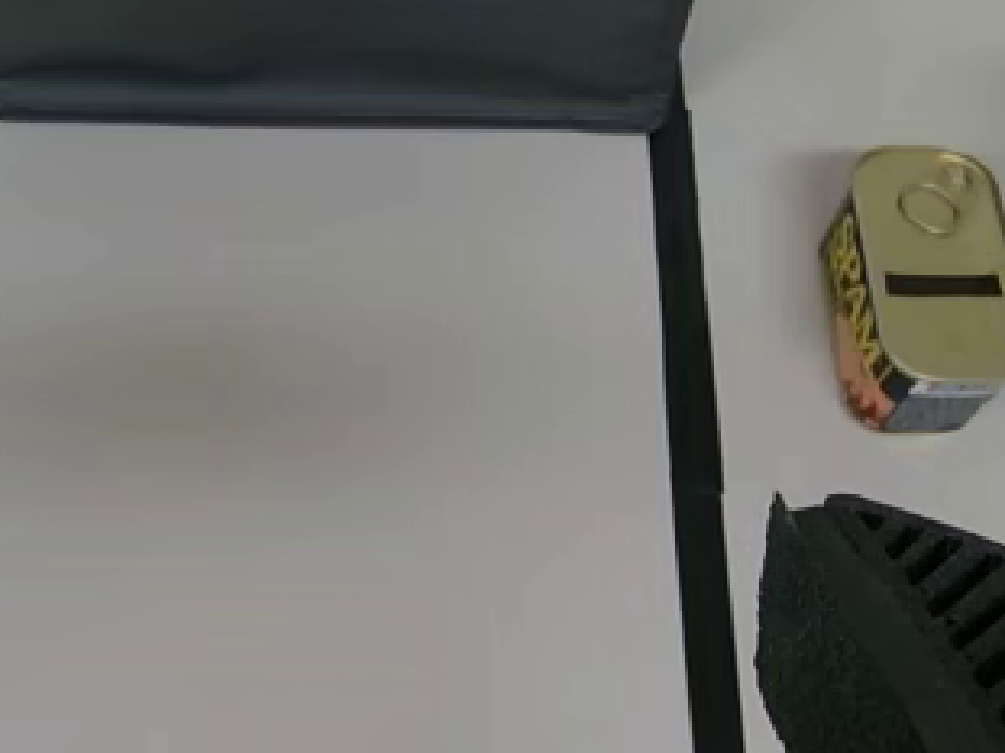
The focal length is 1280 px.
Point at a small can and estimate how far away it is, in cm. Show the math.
Position in the image: (922, 276)
Endpoints: (907, 149), (946, 427)
Span in the image = sqrt((946 - 907)^2 + (427 - 149)^2) = 281 px
Real span ≈ 10.9 cm
Distance from the camera = focal length * real span / span in the image = 1280 * 10.9 / 281 = 49.7 cm
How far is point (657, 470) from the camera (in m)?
0.473
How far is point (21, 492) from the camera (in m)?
0.466
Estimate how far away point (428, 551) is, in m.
0.459
